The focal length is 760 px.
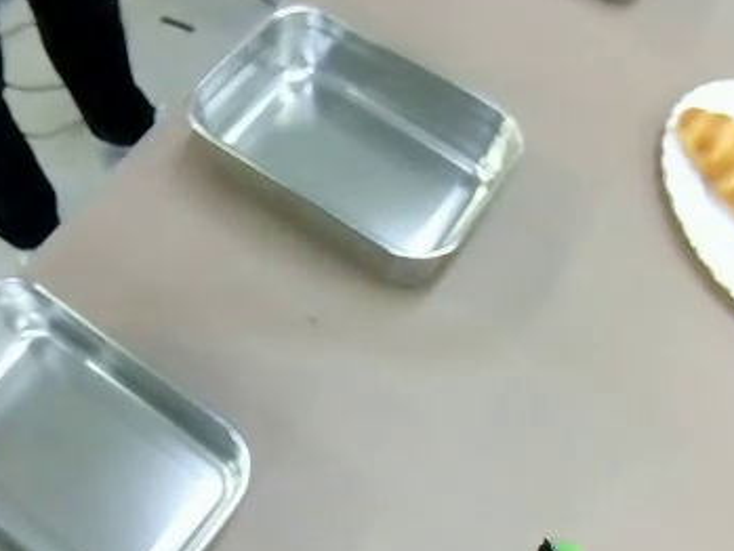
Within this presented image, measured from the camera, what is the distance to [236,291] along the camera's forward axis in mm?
458

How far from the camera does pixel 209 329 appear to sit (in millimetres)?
446

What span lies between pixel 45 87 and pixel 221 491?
1521 mm

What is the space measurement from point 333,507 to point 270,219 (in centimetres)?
18.4

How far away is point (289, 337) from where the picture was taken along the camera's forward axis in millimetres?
449

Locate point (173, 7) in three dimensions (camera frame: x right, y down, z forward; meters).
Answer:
(-0.454, -0.670, 1.764)

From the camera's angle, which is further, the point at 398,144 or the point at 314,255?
the point at 398,144

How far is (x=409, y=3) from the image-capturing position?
0.581m

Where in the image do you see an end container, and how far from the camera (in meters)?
(57, 444), 0.401 meters

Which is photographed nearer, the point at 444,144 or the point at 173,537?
the point at 173,537

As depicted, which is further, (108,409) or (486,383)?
(486,383)

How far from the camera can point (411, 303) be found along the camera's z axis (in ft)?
1.532

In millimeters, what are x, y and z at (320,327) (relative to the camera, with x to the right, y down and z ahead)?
(-27, 31, 454)

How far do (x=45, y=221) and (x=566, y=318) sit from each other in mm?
1145

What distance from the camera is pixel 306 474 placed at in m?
0.415

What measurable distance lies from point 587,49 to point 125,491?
0.473 metres

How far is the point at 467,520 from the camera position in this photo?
16.28 inches

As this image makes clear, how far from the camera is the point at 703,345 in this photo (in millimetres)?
478
